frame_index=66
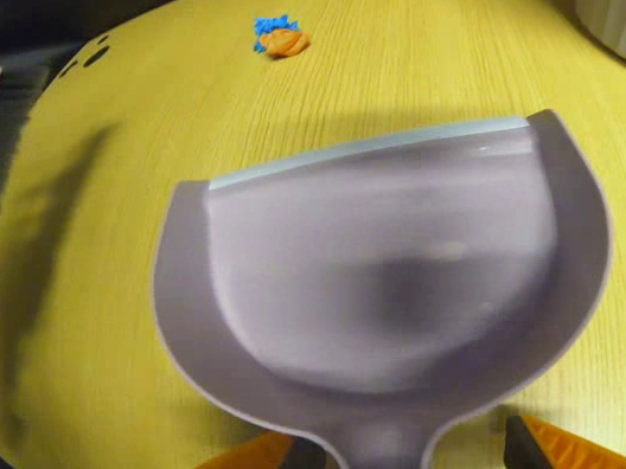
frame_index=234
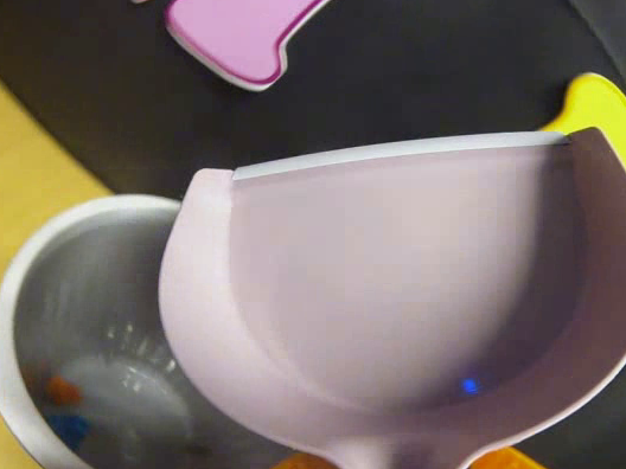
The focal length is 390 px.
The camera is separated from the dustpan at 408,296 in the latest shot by 15.3cm.
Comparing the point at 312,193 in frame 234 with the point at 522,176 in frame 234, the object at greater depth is the point at 312,193 in frame 234.
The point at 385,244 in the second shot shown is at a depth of 16.1cm.
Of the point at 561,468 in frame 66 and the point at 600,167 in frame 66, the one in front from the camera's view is the point at 561,468 in frame 66.
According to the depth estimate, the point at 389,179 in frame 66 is 17.6cm from the camera.
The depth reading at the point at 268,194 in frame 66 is 19.3cm.
